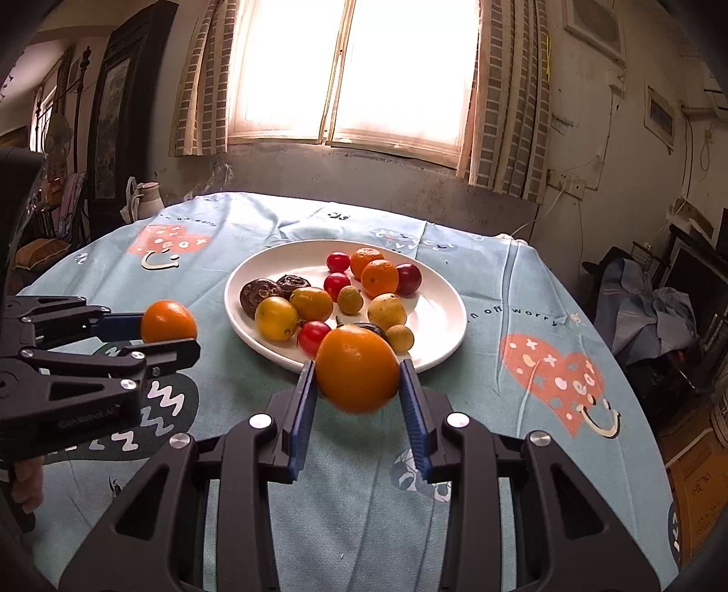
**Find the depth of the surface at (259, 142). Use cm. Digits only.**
104.8

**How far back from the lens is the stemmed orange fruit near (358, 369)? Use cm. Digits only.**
10.4

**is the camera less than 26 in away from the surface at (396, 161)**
no

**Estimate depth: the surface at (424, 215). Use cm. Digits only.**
108.8

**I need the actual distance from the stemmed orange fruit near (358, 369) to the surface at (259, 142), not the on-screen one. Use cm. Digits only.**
126.5

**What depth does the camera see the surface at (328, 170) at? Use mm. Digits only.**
1071

